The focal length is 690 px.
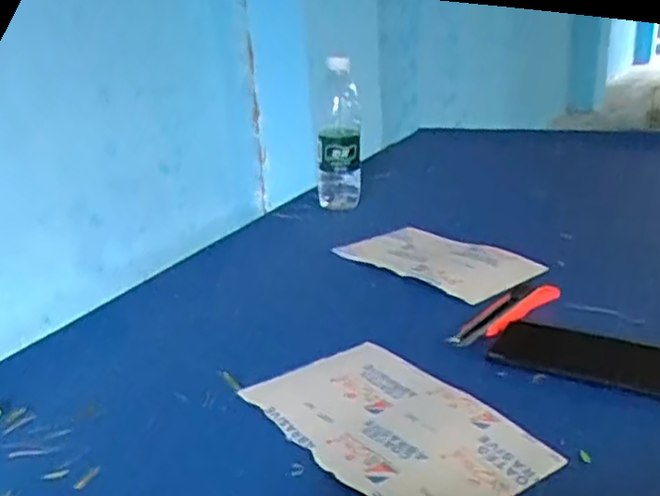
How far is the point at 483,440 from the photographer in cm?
50.6

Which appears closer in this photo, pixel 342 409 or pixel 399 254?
pixel 342 409

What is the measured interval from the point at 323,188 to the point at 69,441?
0.660 m

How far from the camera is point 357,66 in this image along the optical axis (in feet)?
8.341

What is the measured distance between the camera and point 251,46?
212.1cm

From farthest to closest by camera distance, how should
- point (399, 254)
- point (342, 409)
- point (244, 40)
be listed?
1. point (244, 40)
2. point (399, 254)
3. point (342, 409)

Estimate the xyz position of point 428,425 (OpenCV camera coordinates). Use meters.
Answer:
(0.075, 0.134, 0.523)

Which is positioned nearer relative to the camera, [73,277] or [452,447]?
[452,447]

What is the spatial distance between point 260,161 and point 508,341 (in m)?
1.864

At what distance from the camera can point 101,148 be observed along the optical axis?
1.864 metres

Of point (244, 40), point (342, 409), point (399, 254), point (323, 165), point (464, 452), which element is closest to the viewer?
point (464, 452)

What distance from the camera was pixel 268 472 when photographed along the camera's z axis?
48.8 cm

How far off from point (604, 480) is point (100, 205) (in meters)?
1.633

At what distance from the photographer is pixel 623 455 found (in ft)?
1.635

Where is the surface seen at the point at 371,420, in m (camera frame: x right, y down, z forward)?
(0.032, 0.136, 0.542)

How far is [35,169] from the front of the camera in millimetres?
1835

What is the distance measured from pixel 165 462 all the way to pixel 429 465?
194mm

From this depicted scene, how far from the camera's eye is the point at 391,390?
586 mm

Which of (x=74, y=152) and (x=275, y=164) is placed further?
(x=275, y=164)

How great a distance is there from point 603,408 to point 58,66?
1.671 m

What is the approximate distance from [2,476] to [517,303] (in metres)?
0.486

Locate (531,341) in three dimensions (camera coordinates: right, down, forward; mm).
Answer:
(199, 93, 680)

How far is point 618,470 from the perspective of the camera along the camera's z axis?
19.21 inches
